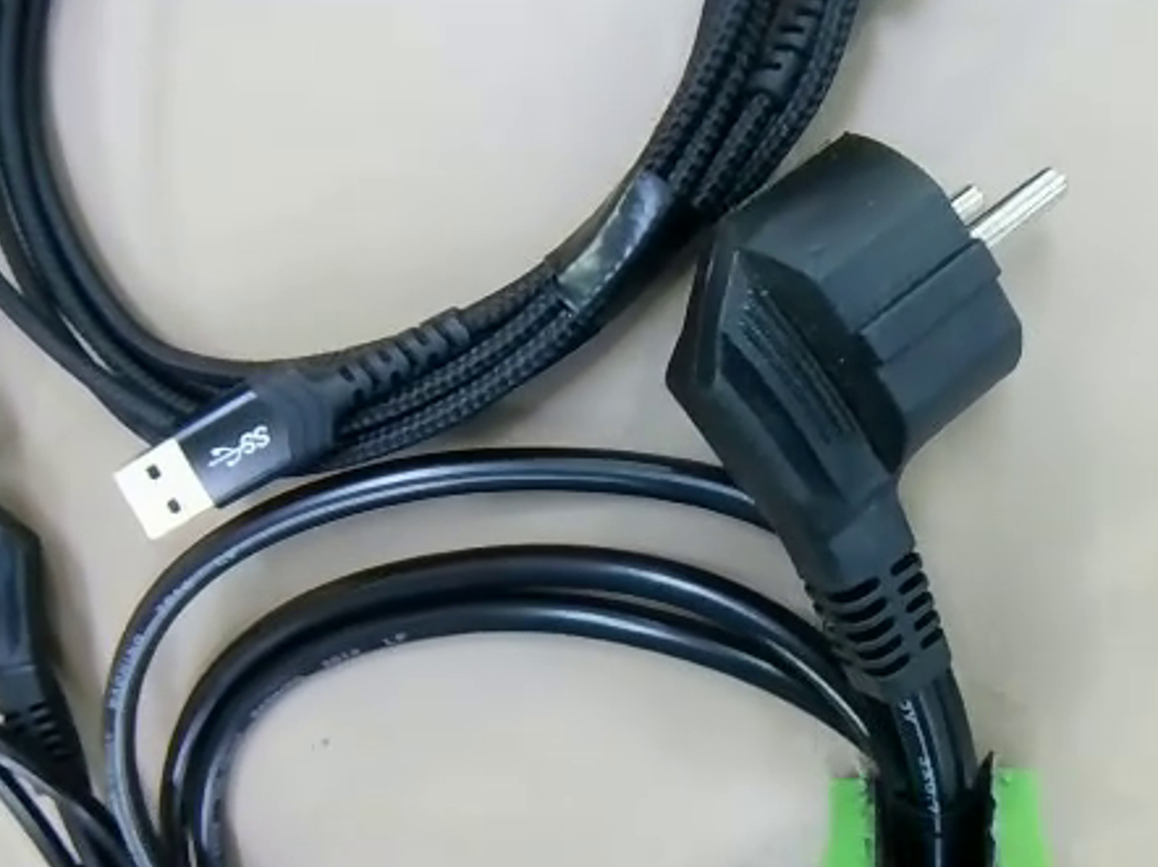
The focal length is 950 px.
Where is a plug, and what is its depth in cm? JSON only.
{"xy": [852, 318], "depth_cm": 10.3}
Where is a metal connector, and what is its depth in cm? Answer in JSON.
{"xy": [1015, 218], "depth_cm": 11.9}
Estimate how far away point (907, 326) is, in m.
0.104
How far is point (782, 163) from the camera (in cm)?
12.9
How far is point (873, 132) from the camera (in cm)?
12.7
